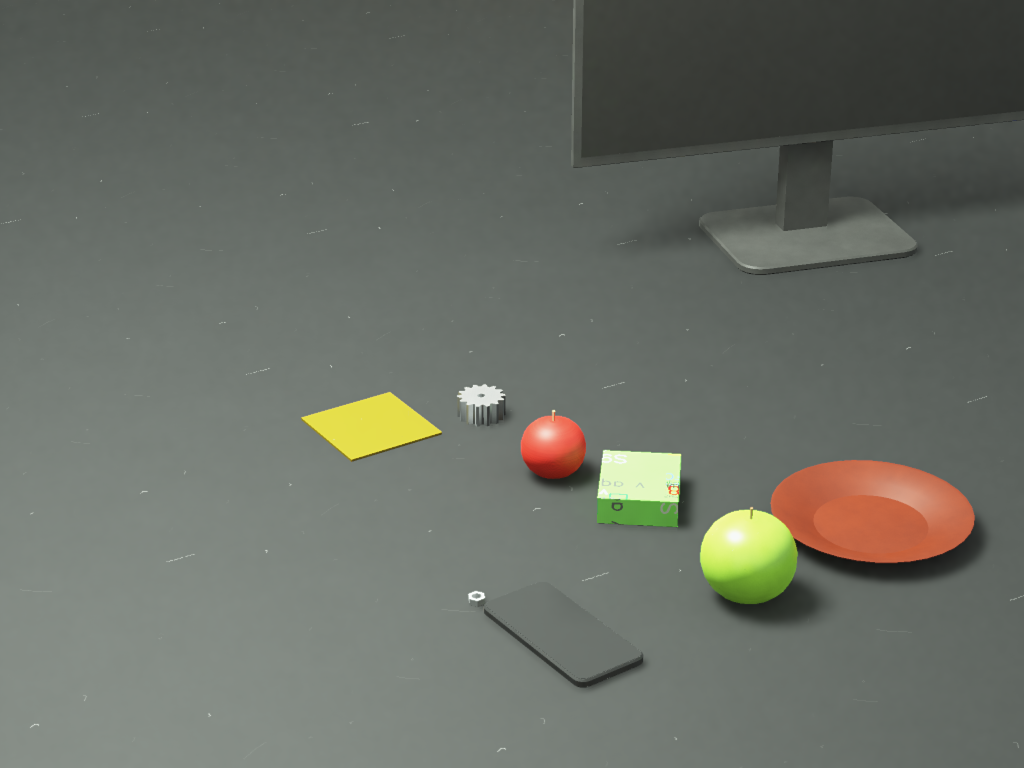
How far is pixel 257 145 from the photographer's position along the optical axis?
281.7cm

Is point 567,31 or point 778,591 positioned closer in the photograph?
point 778,591

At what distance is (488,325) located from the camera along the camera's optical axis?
234.0 centimetres

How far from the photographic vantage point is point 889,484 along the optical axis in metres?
2.02

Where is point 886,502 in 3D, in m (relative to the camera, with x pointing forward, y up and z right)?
(1.998, -0.108, 0.342)

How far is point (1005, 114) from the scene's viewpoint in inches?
100.28

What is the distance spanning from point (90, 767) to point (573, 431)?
582mm

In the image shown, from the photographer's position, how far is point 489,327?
2336 millimetres

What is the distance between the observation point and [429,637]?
1.81 m

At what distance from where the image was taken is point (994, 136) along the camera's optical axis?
2.85m

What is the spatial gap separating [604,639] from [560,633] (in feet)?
0.12

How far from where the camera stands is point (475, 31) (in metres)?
3.24

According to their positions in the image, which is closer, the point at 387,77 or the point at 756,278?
the point at 756,278

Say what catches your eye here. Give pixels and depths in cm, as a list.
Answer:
- phone [563,634]: 179.8 cm
- gear [481,405]: 213.1 cm

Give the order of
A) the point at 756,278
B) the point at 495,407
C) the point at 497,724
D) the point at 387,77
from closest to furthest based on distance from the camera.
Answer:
1. the point at 497,724
2. the point at 495,407
3. the point at 756,278
4. the point at 387,77

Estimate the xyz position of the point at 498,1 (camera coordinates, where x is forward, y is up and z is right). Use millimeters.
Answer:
(3368, 589, -21)

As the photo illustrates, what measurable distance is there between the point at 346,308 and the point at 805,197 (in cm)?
55.9

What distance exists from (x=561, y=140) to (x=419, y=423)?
797 millimetres
